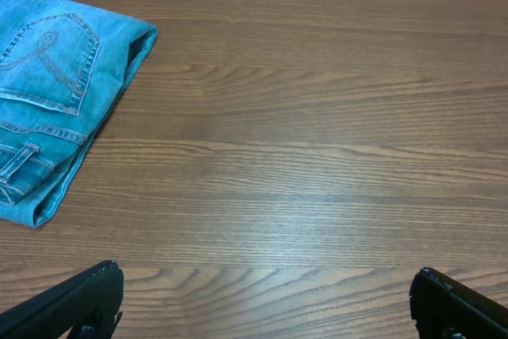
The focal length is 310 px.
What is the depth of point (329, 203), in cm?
39.0
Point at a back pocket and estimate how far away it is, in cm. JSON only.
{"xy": [39, 73], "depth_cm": 36.2}
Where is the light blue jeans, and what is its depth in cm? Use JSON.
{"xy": [57, 51], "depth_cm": 37.3}
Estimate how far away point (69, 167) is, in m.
0.364
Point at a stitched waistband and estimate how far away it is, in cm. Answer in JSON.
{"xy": [6, 170], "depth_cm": 30.4}
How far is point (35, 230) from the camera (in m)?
0.349
